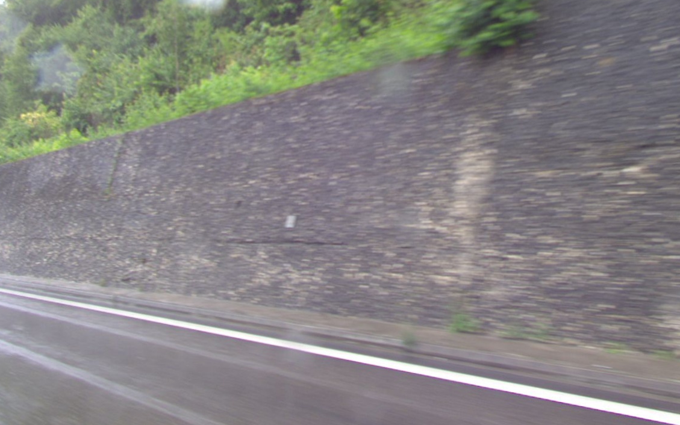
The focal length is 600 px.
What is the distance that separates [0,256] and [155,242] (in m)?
10.8

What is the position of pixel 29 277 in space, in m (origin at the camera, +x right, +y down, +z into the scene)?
(-9.63, 1.97, 18.76)

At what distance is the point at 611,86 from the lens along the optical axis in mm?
7424

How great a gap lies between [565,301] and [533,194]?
1.44m

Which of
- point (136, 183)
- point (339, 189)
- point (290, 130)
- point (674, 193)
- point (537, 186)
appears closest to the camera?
point (674, 193)

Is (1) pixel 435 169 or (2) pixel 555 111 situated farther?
(1) pixel 435 169

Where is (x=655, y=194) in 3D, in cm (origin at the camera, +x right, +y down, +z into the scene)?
(353, -20, 666)

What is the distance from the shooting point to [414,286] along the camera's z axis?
8.49 meters

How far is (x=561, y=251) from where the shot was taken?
7140 mm

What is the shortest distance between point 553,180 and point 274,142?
5974 millimetres

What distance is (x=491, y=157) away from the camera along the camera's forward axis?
8294 millimetres

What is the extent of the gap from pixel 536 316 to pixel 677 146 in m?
2.41

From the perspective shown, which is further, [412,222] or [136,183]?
[136,183]

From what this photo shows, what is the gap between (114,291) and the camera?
14.4m

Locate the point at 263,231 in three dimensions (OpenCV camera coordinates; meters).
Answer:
(-1.43, 0.35, 11.28)

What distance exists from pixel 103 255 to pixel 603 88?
1262 cm

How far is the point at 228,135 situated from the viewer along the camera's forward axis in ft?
43.0

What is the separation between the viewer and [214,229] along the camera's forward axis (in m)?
12.4

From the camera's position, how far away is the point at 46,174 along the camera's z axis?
2036cm

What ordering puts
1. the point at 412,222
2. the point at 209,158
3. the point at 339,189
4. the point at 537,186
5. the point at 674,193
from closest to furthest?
the point at 674,193
the point at 537,186
the point at 412,222
the point at 339,189
the point at 209,158

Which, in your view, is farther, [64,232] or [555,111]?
[64,232]

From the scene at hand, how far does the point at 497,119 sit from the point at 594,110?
1341 millimetres

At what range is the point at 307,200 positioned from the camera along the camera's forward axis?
10.7 metres
